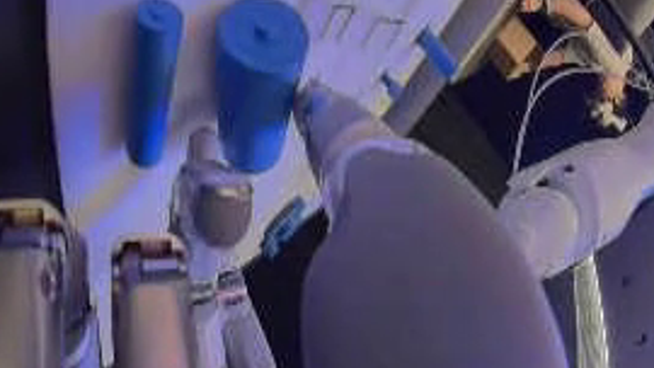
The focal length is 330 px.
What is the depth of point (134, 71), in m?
0.086
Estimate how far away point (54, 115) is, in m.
0.085
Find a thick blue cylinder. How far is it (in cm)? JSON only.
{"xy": [158, 20], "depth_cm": 7.8}
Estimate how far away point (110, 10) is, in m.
0.078
